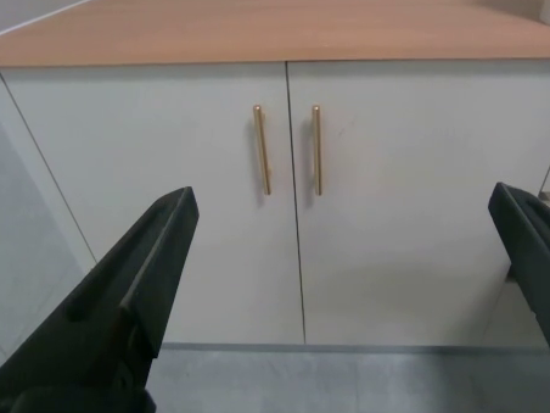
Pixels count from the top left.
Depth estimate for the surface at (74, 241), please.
Depth: 72.4 cm.
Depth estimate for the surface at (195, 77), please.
Depth: 51.5 cm.
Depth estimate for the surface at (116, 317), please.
Depth: 8.0 cm.
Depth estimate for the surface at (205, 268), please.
Depth: 74.2 cm.
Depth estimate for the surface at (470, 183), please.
Depth: 56.7 cm.
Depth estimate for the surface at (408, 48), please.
Depth: 45.5 cm.
